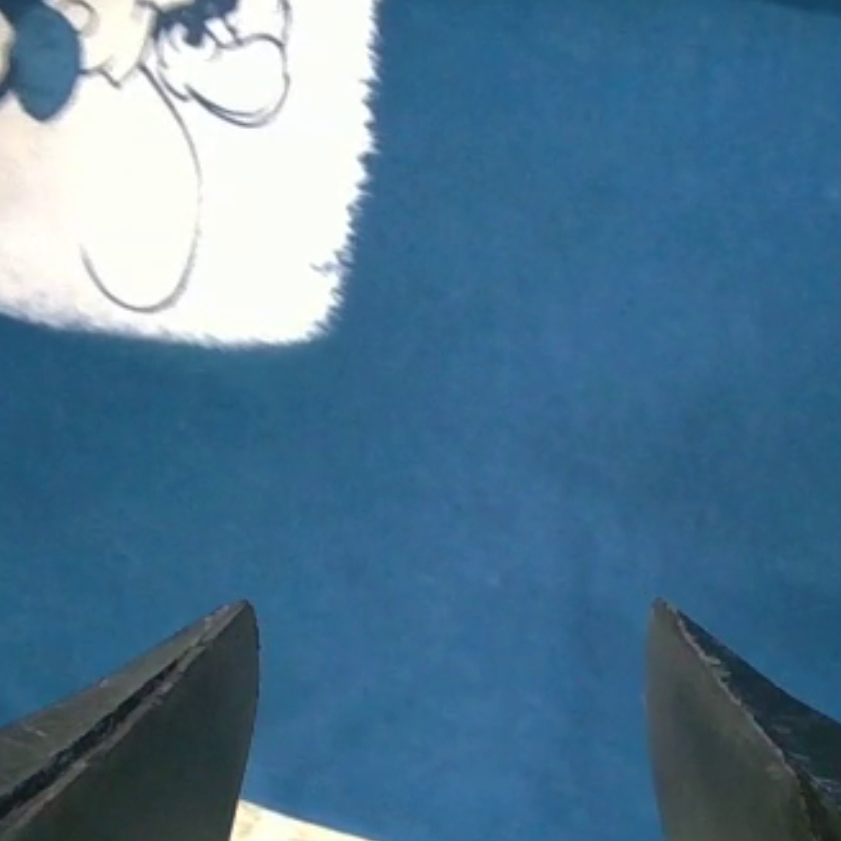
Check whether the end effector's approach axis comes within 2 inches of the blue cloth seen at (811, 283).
No

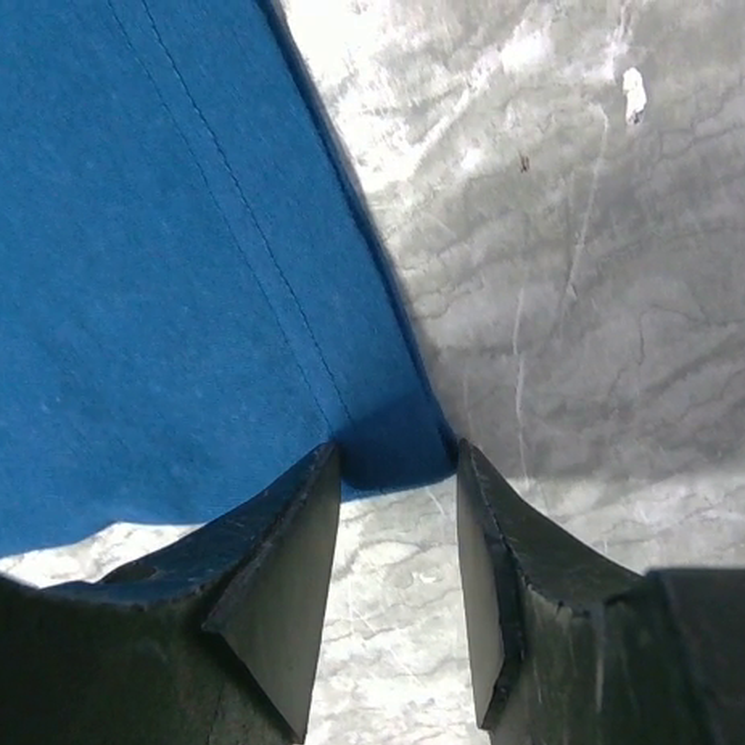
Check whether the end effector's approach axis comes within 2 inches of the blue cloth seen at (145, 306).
No

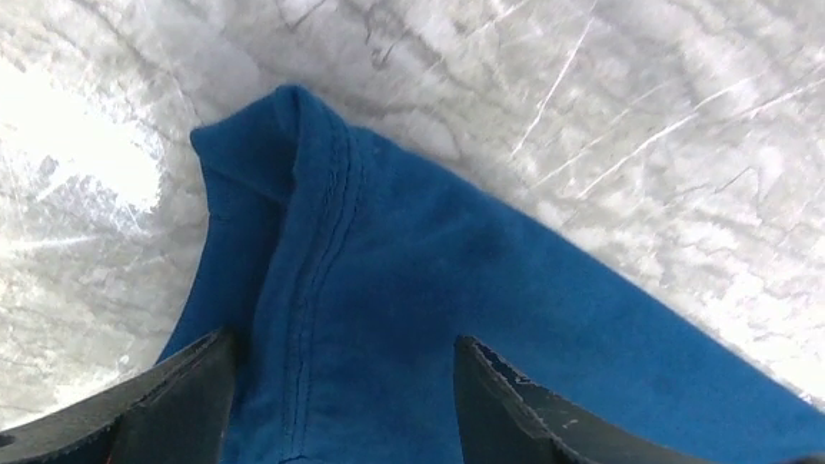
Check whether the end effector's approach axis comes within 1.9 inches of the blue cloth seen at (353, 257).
Yes

